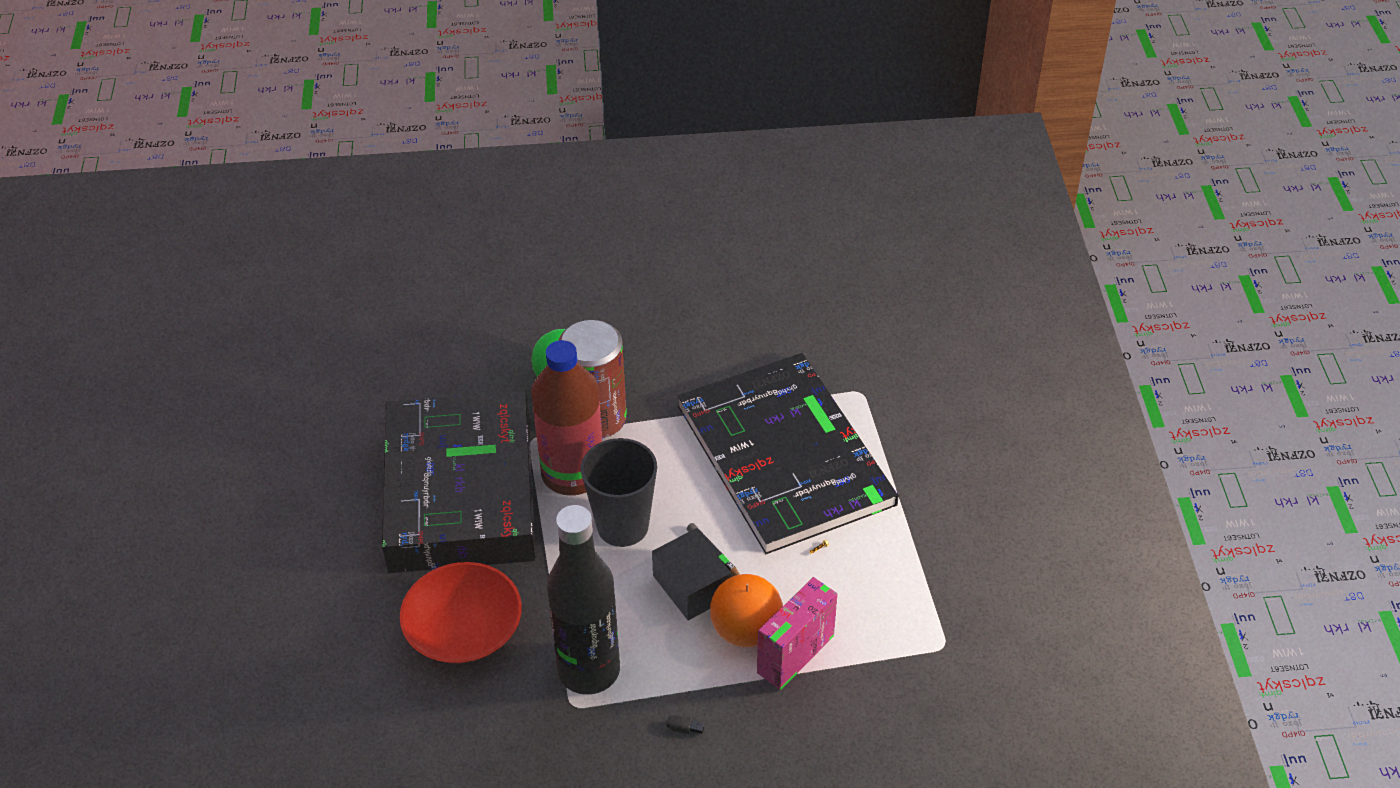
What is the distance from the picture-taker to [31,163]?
11.609 ft

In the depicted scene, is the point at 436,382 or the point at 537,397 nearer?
the point at 537,397

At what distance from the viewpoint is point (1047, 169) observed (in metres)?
2.159

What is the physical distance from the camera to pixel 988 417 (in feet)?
6.202

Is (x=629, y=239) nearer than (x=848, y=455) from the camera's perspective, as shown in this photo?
No

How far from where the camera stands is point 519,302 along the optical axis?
2.012 metres

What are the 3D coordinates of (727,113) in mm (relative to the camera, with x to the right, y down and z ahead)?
(54, -548, 3442)

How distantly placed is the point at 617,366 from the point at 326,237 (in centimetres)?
48.3

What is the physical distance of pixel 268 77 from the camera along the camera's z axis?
146.36 inches

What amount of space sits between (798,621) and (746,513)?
0.630 feet

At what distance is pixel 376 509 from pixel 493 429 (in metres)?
0.145

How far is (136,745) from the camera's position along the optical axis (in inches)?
64.17

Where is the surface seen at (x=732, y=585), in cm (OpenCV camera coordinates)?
(3.1, 18.1, 166.9)

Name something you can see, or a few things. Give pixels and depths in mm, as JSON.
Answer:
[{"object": "box", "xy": [796, 633], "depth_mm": 1619}, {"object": "plug", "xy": [684, 724], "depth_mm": 1628}]

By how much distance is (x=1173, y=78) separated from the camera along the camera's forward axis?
3.690m

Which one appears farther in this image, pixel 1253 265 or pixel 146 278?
pixel 1253 265

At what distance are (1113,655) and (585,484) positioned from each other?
1.750 ft

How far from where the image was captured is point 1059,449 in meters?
1.859
